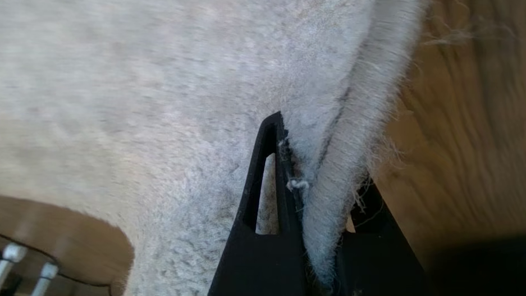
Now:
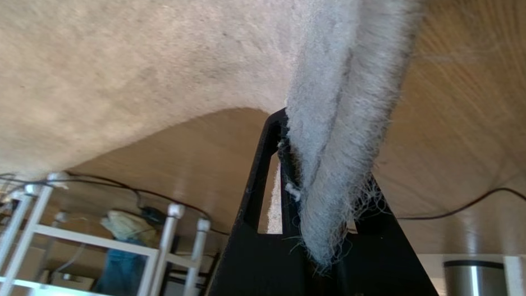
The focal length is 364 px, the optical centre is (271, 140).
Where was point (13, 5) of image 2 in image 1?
out of view
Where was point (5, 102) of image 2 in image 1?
out of view
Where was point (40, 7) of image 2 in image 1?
out of view
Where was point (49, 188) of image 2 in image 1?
out of view
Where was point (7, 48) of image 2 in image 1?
out of view
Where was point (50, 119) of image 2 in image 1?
out of view
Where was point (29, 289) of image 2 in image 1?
out of view
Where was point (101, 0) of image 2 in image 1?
out of view
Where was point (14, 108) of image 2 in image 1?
out of view
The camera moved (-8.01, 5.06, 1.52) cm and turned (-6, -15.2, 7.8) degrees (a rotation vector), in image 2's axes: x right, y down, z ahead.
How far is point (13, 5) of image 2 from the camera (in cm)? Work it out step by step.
In image 1: out of view, so can't triangulate
Estimated depth ≈ 41.1 cm
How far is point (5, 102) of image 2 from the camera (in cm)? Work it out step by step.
In image 1: out of view, so can't triangulate
Estimated depth ≈ 65.4 cm
